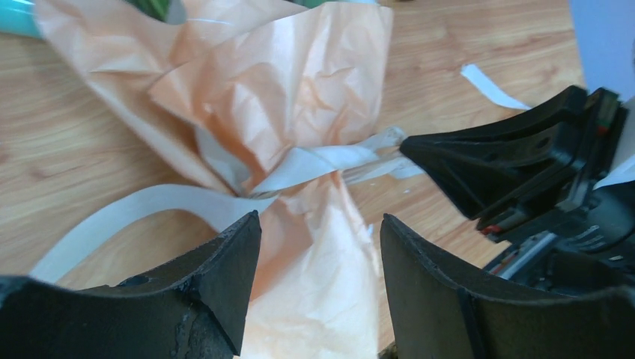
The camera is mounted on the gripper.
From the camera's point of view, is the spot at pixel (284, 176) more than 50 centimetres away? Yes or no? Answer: no
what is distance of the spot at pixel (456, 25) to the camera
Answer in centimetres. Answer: About 40.2 centimetres.
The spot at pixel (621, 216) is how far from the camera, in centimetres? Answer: Approximately 17.5 centimetres.
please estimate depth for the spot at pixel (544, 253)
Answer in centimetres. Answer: The depth is 47.1 centimetres.
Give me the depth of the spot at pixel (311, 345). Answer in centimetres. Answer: I'd estimate 22.8 centimetres.
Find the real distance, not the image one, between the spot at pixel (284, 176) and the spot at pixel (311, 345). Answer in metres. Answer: It comes to 0.122 metres.
